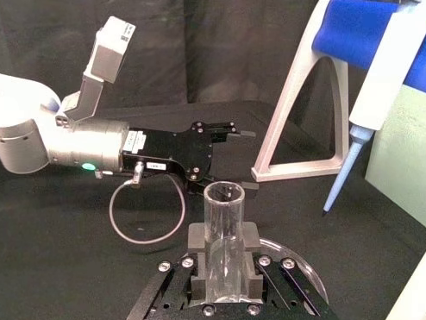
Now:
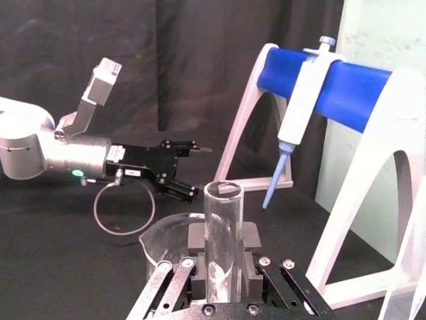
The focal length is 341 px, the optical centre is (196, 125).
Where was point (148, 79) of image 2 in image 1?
[175, 44]
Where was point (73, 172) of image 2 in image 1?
[83, 165]
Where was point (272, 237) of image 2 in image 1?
[332, 240]
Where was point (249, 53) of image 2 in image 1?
[293, 9]
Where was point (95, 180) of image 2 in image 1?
[112, 172]
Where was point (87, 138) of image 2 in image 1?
[98, 123]
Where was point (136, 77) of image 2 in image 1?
[161, 42]
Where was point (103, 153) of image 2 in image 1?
[119, 141]
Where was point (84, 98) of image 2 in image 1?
[86, 74]
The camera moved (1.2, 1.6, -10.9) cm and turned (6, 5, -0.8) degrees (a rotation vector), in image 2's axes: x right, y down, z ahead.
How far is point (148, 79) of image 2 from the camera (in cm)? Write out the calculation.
Same point in image 1: (175, 44)
Lens distortion: small
With the camera's turn undone = (175, 44) rotated by (-6, -5, 0.8) degrees = (146, 80)
Shift in x = 146 - 148 = -2 px, too small to triangulate
Estimated depth ≈ 87.6 cm
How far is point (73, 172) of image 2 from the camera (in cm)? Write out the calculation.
Same point in image 1: (83, 165)
Lens distortion: small
With the camera's turn undone = (83, 165) rotated by (-6, -5, 0.8) degrees = (46, 202)
Shift in y = 202 - 172 = 30 px
Pixels from centre = 202 - 125 = 77 px
Depth = (focal length * move down - pixels from centre * move ahead) / shift = (341 * 1.6 - 77 * (-10.9)) / 30 = (545.6 - (-839.3)) / 30 = 1384.9 / 30 = 46.2 cm
